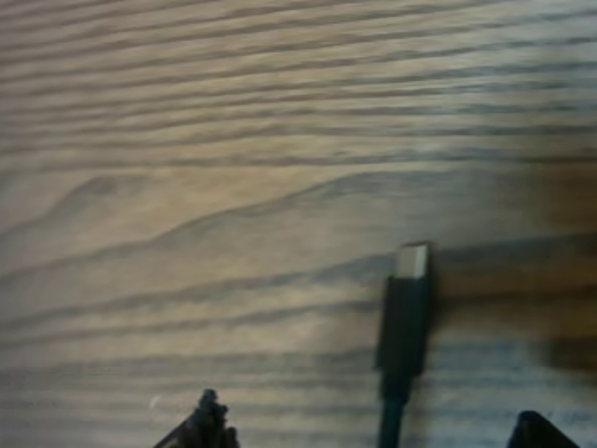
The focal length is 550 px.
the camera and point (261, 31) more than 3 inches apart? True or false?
true
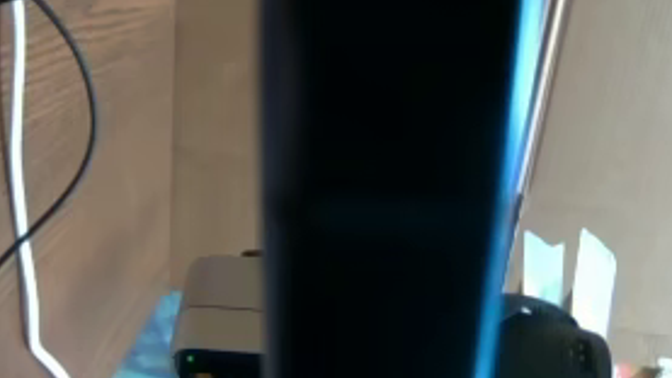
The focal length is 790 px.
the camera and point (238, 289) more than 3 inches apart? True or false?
true
